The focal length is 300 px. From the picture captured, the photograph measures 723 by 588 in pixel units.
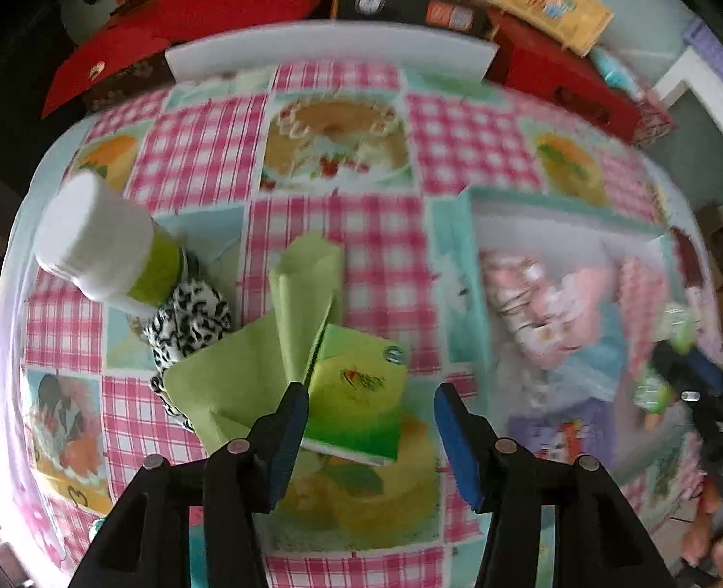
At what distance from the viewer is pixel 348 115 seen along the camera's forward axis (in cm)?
21.9

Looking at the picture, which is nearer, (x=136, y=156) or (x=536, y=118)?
(x=136, y=156)

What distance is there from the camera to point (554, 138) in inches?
9.59

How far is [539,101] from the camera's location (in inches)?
10.29

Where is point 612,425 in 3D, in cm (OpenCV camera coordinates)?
(19.6, 9.8, 15.2)

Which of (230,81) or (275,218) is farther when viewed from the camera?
(230,81)

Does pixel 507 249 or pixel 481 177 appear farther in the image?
pixel 481 177

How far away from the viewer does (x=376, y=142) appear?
0.703ft

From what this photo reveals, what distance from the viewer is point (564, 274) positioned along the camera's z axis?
195 mm

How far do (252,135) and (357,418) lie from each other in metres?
0.223

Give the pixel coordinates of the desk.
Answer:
(332, 224)

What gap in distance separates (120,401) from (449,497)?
235mm

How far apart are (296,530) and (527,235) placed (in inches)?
10.39

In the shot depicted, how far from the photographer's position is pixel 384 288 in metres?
0.184

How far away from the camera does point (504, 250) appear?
0.194 meters

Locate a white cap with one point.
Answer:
[95,238]

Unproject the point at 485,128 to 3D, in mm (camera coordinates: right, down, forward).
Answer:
(115, -158, 231)

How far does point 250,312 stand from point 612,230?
1.081 ft

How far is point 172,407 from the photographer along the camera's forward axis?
0.422 feet
